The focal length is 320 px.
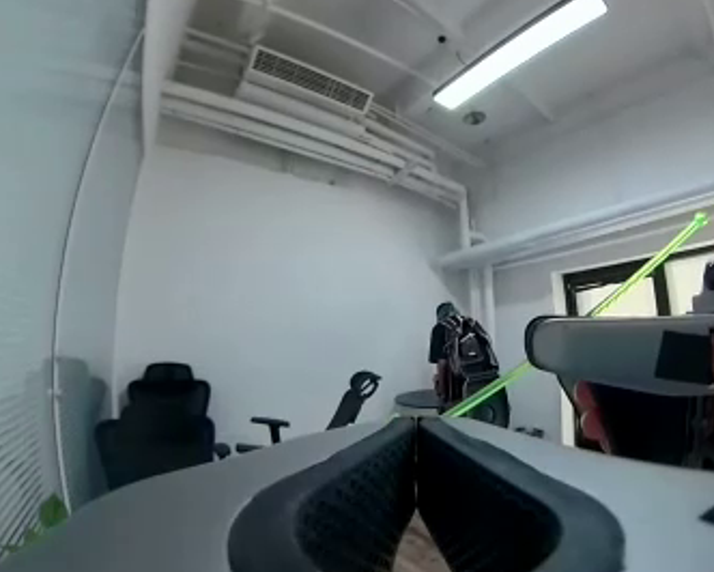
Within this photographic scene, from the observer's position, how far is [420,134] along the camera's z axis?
279.7 cm

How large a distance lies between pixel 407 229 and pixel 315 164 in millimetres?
1127

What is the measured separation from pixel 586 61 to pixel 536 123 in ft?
2.857

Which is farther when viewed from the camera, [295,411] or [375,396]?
[375,396]

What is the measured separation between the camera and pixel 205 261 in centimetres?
224.0

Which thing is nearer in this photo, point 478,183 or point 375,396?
point 375,396

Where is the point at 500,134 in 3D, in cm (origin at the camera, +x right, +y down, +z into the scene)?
(146.9, -160.3, 295.4)

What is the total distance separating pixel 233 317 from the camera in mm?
2279

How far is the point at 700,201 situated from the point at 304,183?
3.018 metres

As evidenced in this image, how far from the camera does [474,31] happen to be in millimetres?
1882

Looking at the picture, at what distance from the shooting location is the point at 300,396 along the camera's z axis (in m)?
2.422

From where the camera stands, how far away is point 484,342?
2.182 metres

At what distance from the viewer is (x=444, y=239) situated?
353.2cm

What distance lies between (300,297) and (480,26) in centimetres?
249.5

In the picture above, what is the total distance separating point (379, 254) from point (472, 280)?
3.539ft

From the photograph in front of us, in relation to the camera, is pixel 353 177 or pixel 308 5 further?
pixel 353 177

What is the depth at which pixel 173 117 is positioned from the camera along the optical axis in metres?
2.221

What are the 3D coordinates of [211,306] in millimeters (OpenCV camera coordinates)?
(-1002, 148, 2215)

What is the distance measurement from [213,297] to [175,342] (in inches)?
15.53

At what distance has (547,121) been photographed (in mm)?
2595

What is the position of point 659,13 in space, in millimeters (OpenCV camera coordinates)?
(2072, -1951, 1206)
